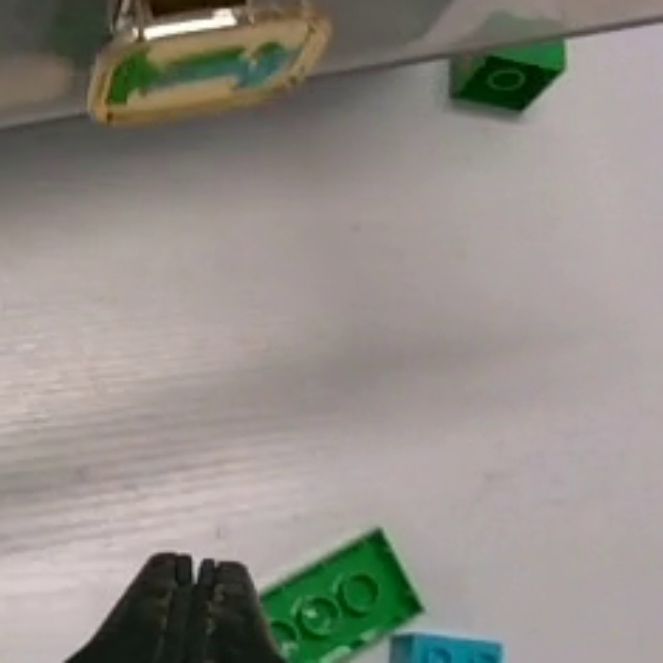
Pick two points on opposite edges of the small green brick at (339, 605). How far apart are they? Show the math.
Real size ≈ 3.2 cm
Edges: (315, 561), (363, 648)
Size in the image = √((363 − 315)² + (648 − 561)²) = 99 px
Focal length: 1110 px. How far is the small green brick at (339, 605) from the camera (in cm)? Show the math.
Depth = focal length × real size ÷ size in the image = 1110 × 3.2 ÷ 99 = 35.9 cm
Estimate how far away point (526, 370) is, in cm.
40.4
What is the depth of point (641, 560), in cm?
40.1
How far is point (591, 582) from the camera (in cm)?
39.3
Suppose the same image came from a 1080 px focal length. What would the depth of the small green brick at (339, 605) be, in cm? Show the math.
Depth = focal length × real size ÷ size in the image = 1080 × 3.2 ÷ 99 = 34.9 cm
